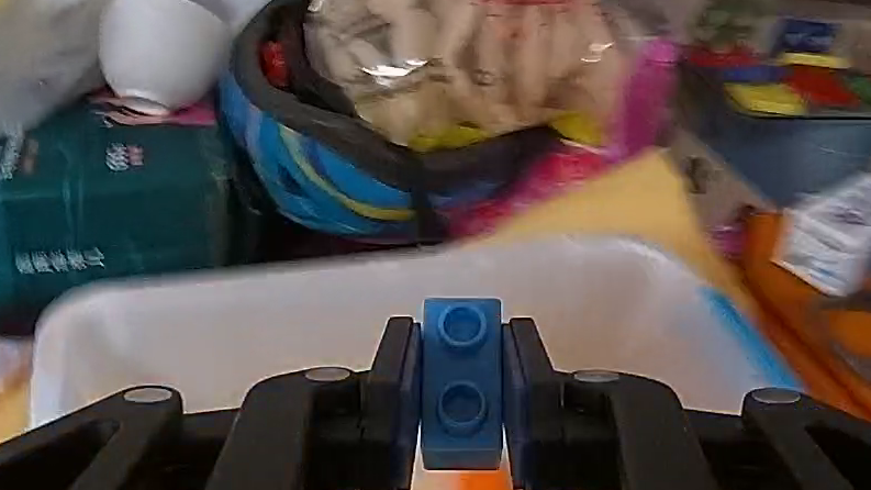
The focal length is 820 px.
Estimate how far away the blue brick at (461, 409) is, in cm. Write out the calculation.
Physical size ≈ 2.8 cm
Endpoints: (461, 298), (461, 471)
Apparent size = 471 - 298 = 173 px
Depth = focal length · physical size / apparent size = 820 · 2.8 / 173 = 13.3 cm
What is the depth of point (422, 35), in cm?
52.0
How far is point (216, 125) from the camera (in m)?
0.539
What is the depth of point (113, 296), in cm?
28.4
